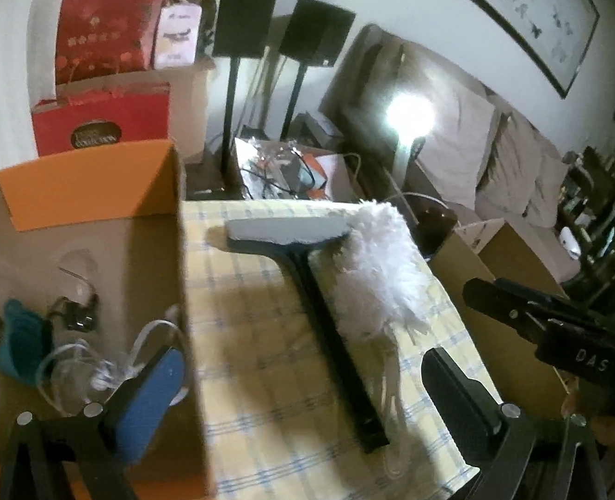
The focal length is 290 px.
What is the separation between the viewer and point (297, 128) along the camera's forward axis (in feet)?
3.55

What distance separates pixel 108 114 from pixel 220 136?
63.6 centimetres

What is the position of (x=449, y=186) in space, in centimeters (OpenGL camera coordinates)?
(54.1, 25.0, -97.7)

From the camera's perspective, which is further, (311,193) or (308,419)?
(311,193)

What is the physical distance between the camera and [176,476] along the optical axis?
0.14m

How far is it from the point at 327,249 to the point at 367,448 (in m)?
0.22

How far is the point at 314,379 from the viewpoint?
0.23 meters

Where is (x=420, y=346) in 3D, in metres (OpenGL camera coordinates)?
(0.128, -0.106, -0.289)

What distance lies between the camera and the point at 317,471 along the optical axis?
0.17 metres

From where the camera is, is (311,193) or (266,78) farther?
(266,78)

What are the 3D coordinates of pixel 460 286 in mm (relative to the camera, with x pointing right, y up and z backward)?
(222, -49, -369)

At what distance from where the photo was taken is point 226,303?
0.854ft

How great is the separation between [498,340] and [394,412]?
207 mm

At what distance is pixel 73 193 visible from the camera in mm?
231

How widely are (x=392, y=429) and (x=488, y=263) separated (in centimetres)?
47.7

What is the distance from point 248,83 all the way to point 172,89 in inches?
19.25

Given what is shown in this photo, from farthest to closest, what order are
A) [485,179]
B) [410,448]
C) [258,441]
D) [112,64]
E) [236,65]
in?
[485,179] → [236,65] → [112,64] → [410,448] → [258,441]

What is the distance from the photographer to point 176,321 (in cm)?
21.8

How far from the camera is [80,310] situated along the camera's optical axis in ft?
0.59

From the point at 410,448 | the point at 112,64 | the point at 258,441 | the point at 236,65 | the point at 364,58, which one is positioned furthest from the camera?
the point at 364,58

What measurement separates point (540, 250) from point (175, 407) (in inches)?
67.97

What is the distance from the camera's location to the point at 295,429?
197mm

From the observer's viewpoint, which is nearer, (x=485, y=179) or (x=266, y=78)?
(x=266, y=78)
